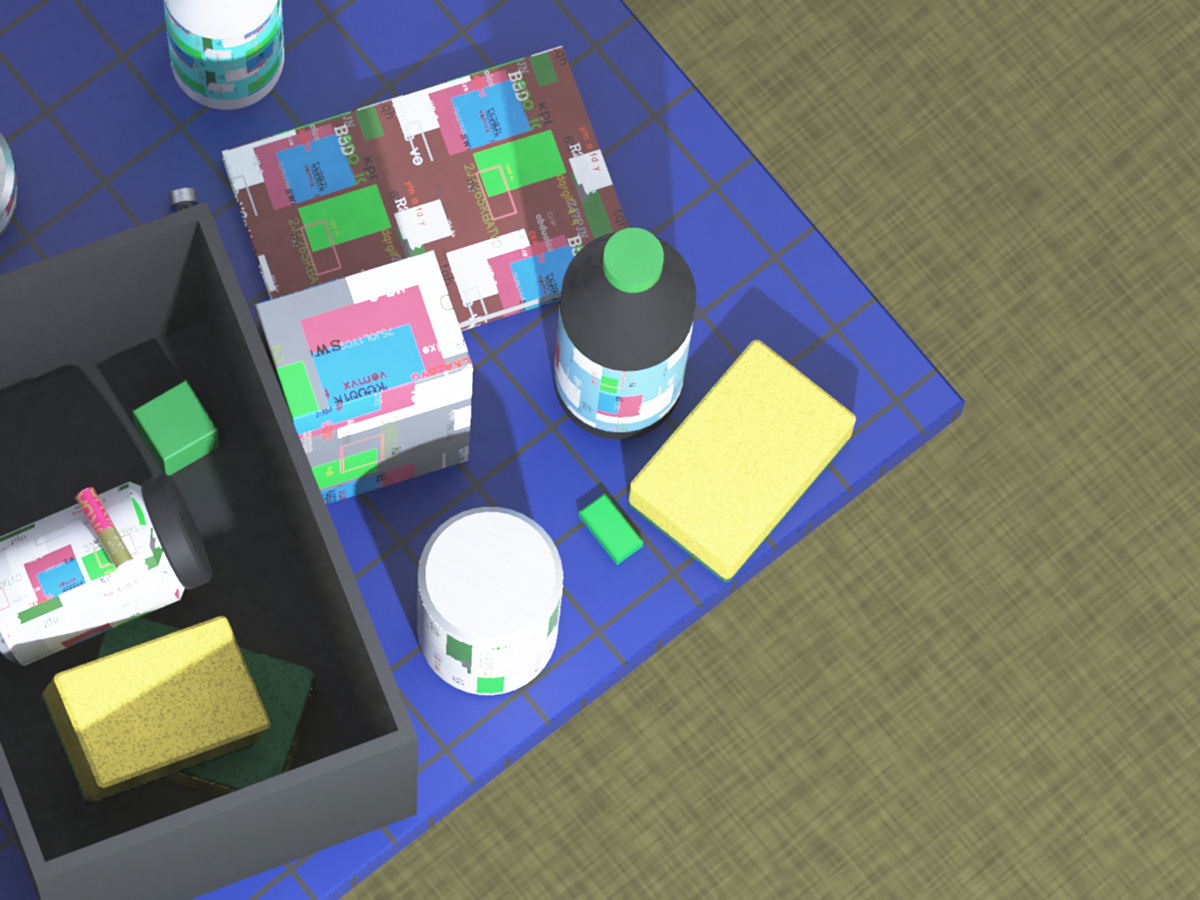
<question>Distance, the spot at (790, 252) to the sponge seen at (741, 460) (feet)?</question>
<answer>Somewhere around 0.4 feet.</answer>
<question>Please give distance of the block seen at (176, 428) from the book seen at (438, 187). In feet, please.</question>
<answer>Estimated: 0.7 feet.</answer>
<question>Camera-to-sponge seen at (741, 460) range (feet)?</question>
<answer>About 9.5 feet from the camera.</answer>
<question>The spot at (765, 41) and the bottle seen at (623, 334): which is further from the camera?</question>
<answer>The spot at (765, 41) is more distant.</answer>
<question>How far is the spot at (206, 434) from the bottle seen at (623, 334) (feet)?</question>
<answer>About 0.8 feet.</answer>
<question>Next: the block seen at (176, 428) or the spot at (1071, 188), which is closer to the camera?</question>
<answer>That's the block seen at (176, 428).</answer>
<question>Estimate depth: the book seen at (438, 187). In feet, please.</question>
<answer>I'd estimate 9.7 feet.</answer>
<question>How far away from the viewer does the spot at (790, 252) sit (feet)?</question>
<answer>That's 9.8 feet.</answer>
